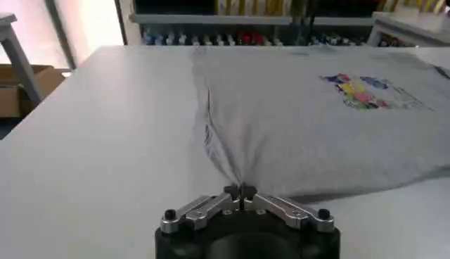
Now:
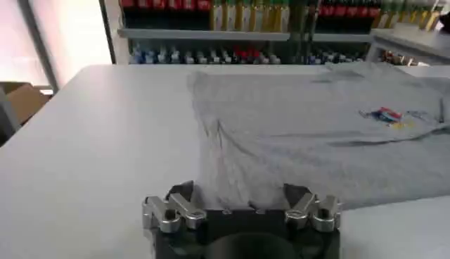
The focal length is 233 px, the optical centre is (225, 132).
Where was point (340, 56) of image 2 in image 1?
[344, 40]
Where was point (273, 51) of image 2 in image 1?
[277, 36]
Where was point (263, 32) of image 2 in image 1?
[266, 16]
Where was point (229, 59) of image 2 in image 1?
[233, 43]
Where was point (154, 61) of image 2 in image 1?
[162, 44]
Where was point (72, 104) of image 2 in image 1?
[89, 74]
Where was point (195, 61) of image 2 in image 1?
[200, 44]
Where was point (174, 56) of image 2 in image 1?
[181, 40]
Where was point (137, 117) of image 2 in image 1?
[138, 83]
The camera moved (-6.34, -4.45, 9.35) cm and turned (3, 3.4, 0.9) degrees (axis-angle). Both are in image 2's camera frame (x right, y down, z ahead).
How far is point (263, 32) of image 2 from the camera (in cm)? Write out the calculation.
Same point in image 1: (266, 16)
Lens distortion: small
Without the rotation = (266, 16) rotated by (-3, -3.4, -0.9) degrees = (249, 31)
Shift in x = 249 - 263 = -14 px
Pixels from centre = 249 - 225 = 24 px
Depth = (focal length * move right - pixels from centre * move ahead) / shift = (233 * (-6.34) - 24 * 9.35) / (-14) = (-1477.22 - 224.4) / (-14) = -1701.62 / (-14) = 121.5 cm
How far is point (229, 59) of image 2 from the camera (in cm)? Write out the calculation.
Same point in image 1: (233, 43)
Lens distortion: small
Without the rotation = (233, 43) rotated by (-3, -3.4, -0.9) degrees = (218, 57)
Shift in x = 218 - 229 = -11 px
Pixels from centre = 218 - 225 = -7 px
Depth = (focal length * move right - pixels from centre * move ahead) / shift = (233 * (-6.34) - (-7) * 9.35) / (-11) = (-1477.22 - (-65.45)) / (-11) = -1411.77 / (-11) = 128.3 cm
